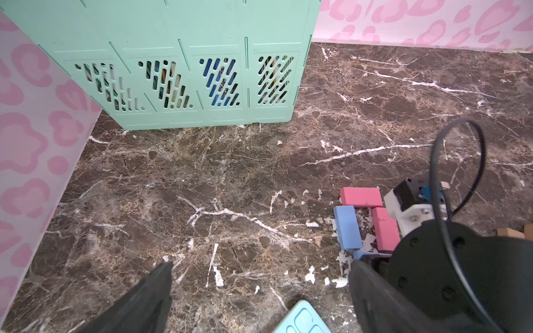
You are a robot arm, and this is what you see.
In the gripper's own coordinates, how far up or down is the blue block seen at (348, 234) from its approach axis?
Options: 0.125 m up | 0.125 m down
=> 0.125 m down
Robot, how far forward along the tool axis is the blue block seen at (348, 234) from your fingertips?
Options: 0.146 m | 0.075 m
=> 0.146 m
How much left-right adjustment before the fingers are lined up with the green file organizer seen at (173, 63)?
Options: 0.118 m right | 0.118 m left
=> 0.118 m left
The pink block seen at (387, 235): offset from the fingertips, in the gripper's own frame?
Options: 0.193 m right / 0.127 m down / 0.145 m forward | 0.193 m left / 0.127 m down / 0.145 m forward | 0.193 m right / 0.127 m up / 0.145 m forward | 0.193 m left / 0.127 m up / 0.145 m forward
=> 0.193 m right / 0.127 m down / 0.145 m forward
